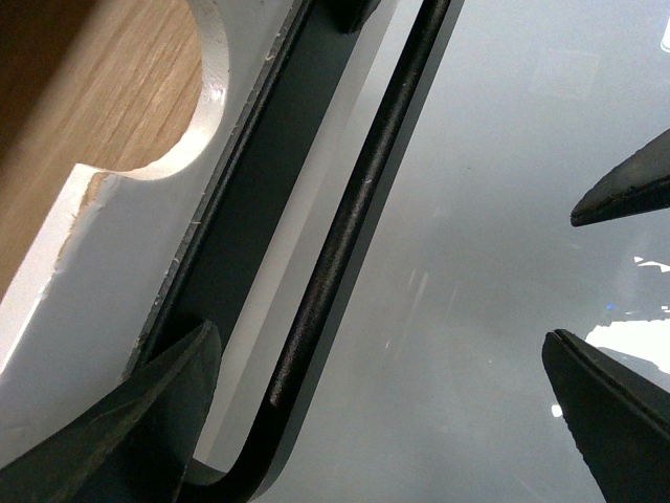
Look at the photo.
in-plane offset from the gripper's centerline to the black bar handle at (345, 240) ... left: 6 millimetres; up: 27 millimetres
